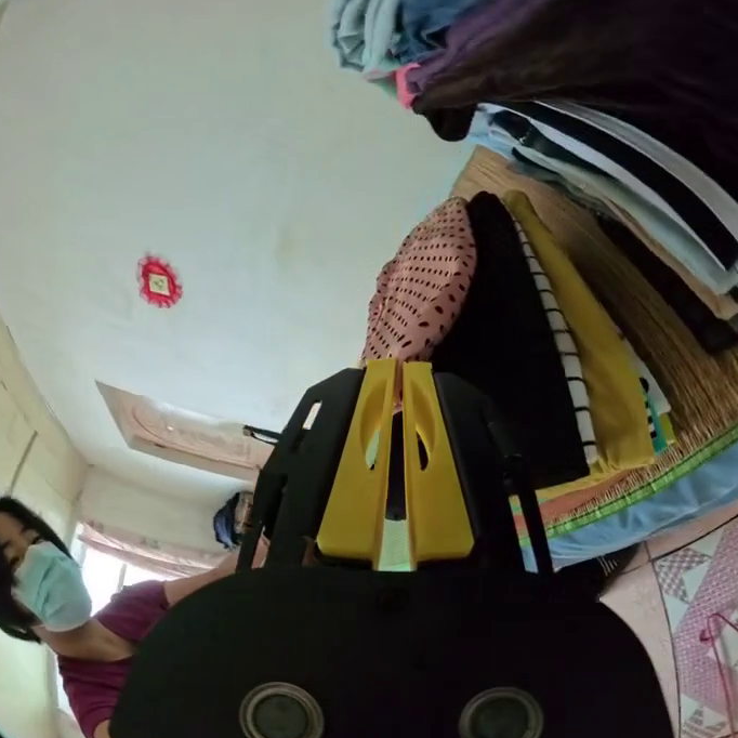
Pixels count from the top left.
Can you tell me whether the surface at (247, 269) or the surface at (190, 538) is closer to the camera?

the surface at (247, 269)

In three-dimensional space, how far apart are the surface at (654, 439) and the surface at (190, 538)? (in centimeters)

428.1cm

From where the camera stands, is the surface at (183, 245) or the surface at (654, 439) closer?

the surface at (654, 439)

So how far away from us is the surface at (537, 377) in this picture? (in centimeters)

21.6cm

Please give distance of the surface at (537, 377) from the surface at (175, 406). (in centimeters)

226.1cm

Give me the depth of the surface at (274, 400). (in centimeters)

176.3cm

